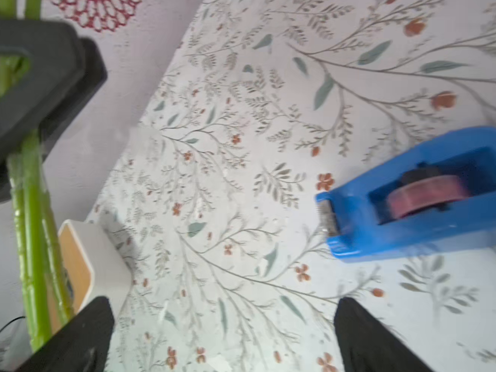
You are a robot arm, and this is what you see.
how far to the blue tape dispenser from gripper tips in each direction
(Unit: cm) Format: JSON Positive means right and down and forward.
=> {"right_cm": 12.8, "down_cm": -1.6, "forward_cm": 5.5}
